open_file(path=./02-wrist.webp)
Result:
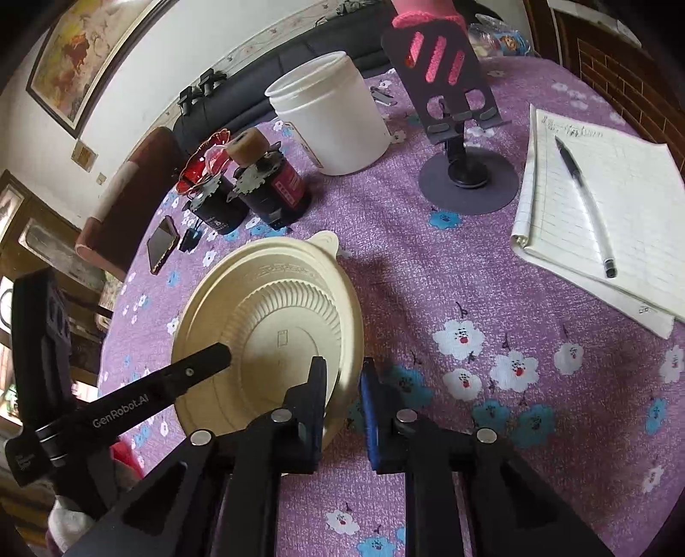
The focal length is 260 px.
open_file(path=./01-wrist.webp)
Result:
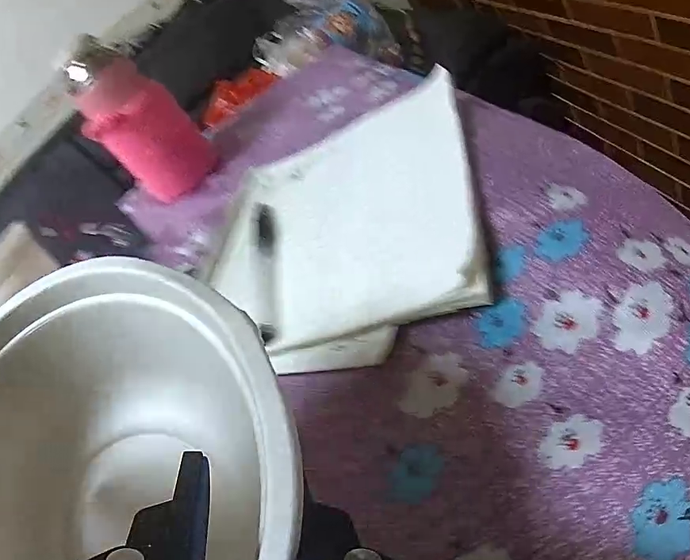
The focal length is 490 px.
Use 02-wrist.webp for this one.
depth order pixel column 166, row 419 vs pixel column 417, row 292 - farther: pixel column 166, row 419
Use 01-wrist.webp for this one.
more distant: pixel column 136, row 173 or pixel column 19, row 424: pixel column 136, row 173
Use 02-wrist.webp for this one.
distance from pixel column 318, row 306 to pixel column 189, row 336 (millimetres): 102
